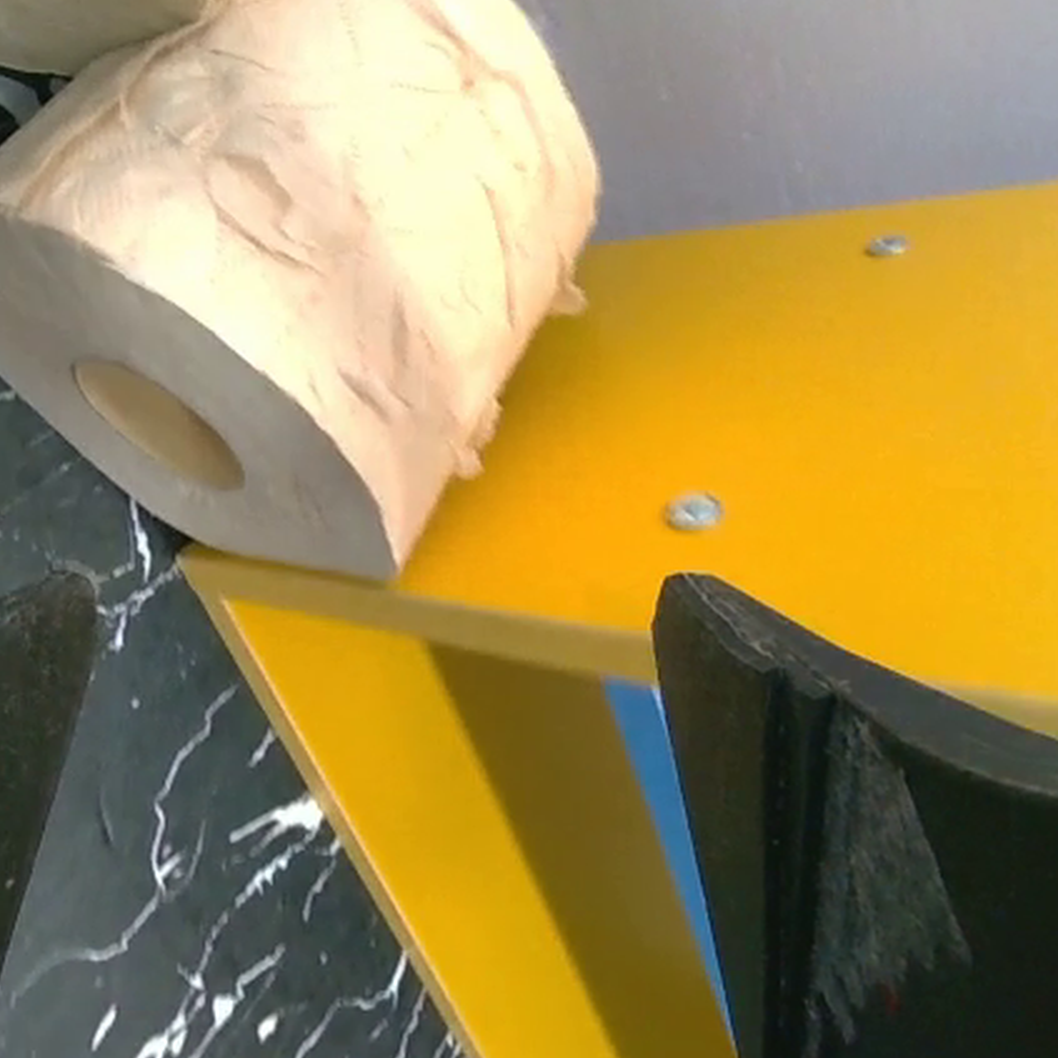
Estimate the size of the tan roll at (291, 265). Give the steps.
Real size ≈ 14.0 cm
Endpoints: (96, 461), (529, 28)
Size in pixels = √((529 - 96)² + (461 - 28)²) = 612 px
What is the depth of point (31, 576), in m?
0.238
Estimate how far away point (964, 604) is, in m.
0.150
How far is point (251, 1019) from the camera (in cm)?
29.5
